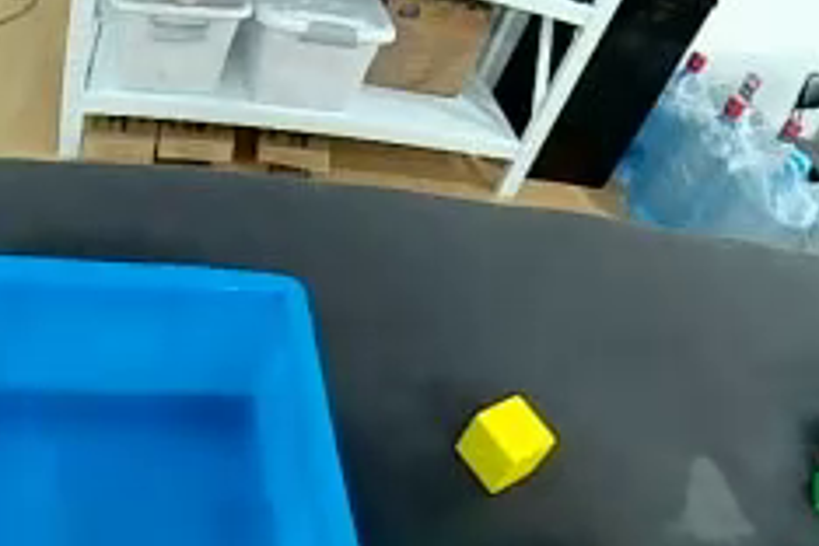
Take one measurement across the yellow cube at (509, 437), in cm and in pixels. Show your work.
Real size ≈ 4.0 cm
Endpoints: (473, 470), (536, 415)
Apparent size = √((536 - 473)² + (470 - 415)²) = 84 px
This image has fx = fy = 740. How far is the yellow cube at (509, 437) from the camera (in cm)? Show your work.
Distance from the camera = focal length · real size / apparent size = 740 · 4.0 / 84 = 35.2 cm
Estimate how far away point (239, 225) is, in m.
0.41
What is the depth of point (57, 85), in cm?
150.8
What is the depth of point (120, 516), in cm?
26.7
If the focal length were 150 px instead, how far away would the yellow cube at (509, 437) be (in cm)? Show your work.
Distance from the camera = focal length · real size / apparent size = 150 · 4.0 / 84 = 7.1 cm
